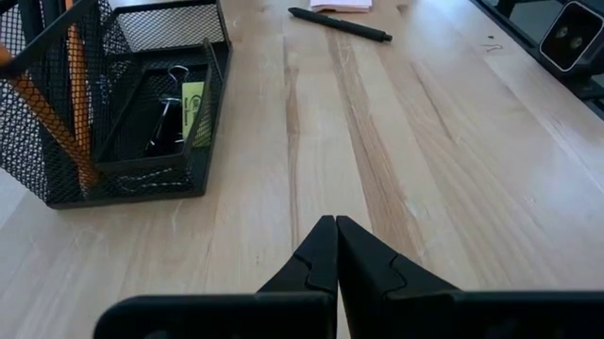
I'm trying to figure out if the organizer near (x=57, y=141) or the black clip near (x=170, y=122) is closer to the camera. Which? The organizer
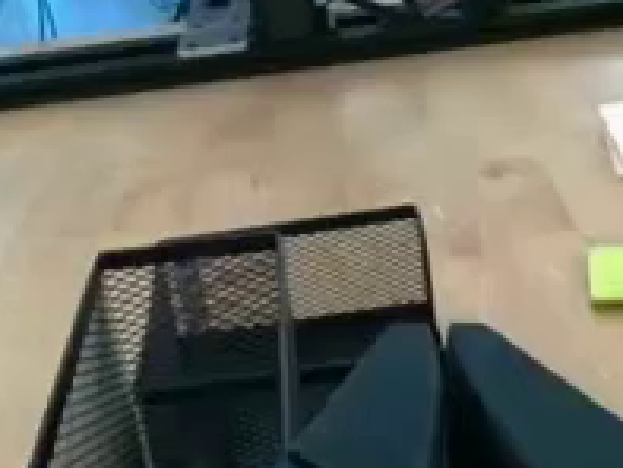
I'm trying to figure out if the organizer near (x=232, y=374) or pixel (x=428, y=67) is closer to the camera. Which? The organizer near (x=232, y=374)
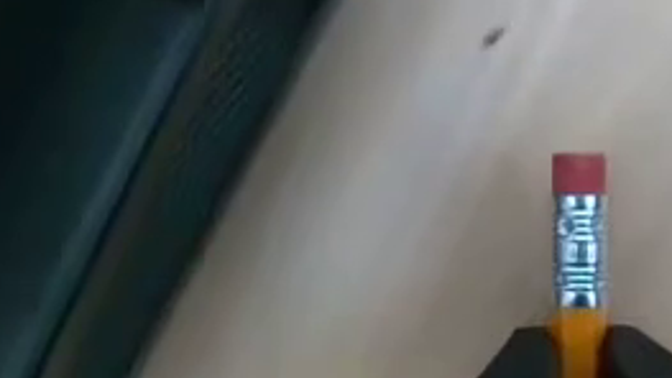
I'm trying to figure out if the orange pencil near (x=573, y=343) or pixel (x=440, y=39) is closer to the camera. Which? The orange pencil near (x=573, y=343)
